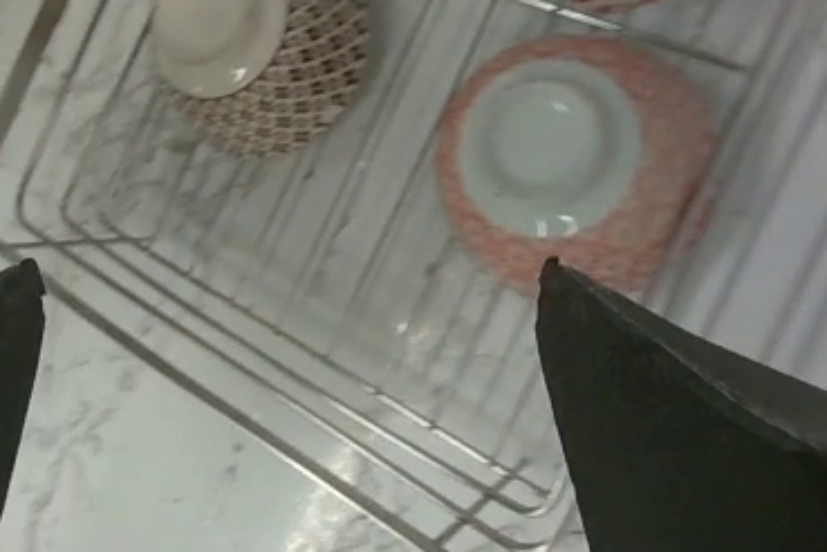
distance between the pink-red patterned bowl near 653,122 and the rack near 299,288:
20.1 cm
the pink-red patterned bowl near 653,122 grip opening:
10.0 cm
